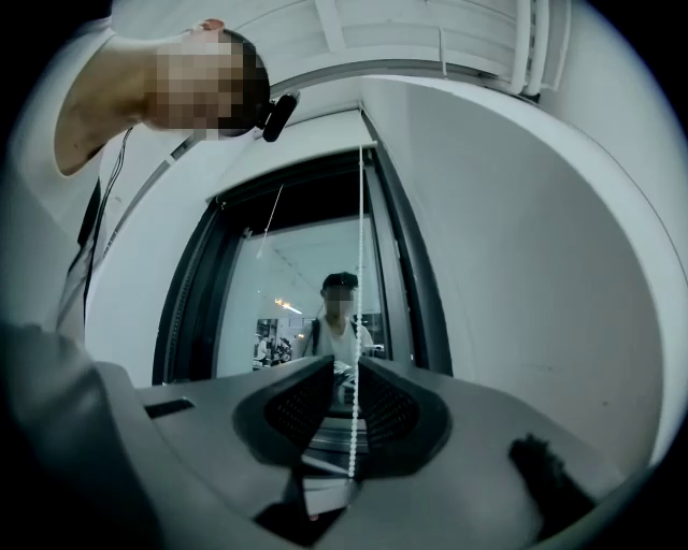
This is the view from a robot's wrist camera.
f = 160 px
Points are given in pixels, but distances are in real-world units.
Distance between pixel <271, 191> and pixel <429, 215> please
Around 56.1 cm

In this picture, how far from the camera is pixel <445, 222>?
Around 18.8 cm

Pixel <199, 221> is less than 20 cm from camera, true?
No

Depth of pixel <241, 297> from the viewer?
Around 60.5 cm

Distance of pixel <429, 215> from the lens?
Around 23.6 cm

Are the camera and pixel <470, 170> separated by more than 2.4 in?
Yes

